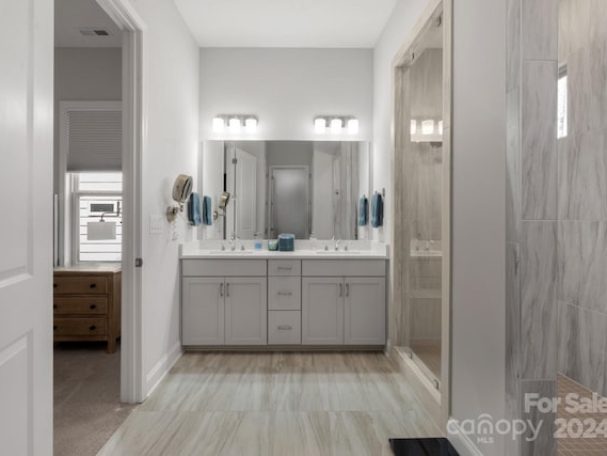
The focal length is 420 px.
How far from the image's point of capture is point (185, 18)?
3.54 metres

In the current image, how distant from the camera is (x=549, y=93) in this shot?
5.03 feet

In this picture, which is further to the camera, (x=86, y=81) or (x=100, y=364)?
(x=86, y=81)

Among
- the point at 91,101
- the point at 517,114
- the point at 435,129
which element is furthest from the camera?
the point at 91,101

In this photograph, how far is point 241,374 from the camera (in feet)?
10.2

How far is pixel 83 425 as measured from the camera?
2.26 meters

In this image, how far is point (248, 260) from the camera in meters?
3.59

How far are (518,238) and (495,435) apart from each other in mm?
802

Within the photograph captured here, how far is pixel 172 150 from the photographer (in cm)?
325

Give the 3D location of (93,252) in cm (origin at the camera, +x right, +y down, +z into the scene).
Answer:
(-203, 24, 404)

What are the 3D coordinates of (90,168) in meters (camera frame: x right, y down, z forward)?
(-2.05, -0.57, 4.01)

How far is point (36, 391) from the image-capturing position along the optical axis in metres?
1.37

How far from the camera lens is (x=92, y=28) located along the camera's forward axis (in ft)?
11.5

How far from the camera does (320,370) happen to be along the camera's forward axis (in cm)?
321

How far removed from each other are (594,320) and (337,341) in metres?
1.82

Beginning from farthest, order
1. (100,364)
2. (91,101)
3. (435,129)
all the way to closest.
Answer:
1. (91,101)
2. (100,364)
3. (435,129)

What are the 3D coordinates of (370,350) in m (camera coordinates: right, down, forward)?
(0.58, 1.06, 3.68)

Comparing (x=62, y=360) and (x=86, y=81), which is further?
(x=86, y=81)

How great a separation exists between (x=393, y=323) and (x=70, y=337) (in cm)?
268

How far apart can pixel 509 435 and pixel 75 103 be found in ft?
13.9

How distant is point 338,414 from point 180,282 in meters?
1.78

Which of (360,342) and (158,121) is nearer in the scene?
(158,121)

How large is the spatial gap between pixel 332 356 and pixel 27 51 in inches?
118
